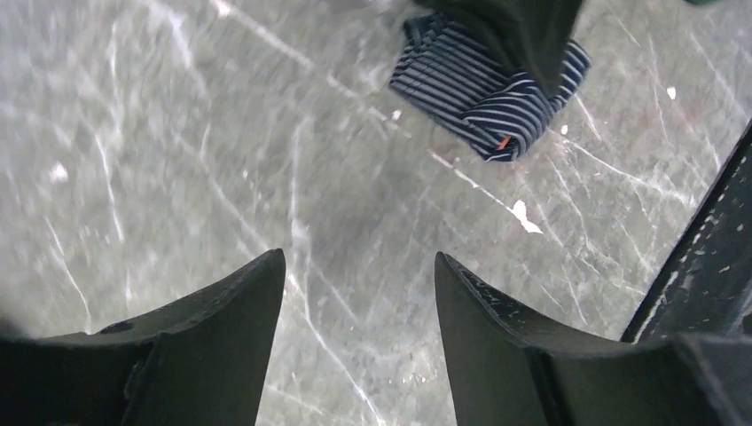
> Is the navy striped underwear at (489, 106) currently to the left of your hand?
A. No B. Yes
A
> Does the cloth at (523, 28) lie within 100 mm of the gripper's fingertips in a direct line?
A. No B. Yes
A
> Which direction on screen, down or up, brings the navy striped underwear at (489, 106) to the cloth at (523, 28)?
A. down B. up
B
